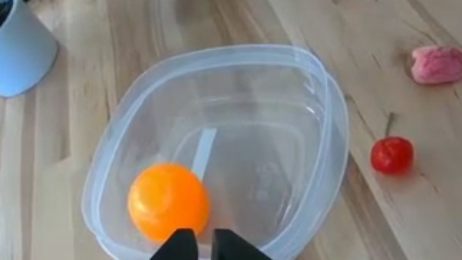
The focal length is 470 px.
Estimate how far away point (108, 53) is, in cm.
48.9
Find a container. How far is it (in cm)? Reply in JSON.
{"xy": [233, 111], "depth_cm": 36.4}
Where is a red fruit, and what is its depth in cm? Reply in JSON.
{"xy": [392, 148], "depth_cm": 27.2}
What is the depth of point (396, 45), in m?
0.325
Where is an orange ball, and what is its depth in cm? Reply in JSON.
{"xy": [167, 201], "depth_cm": 29.5}
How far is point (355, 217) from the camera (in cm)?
27.4
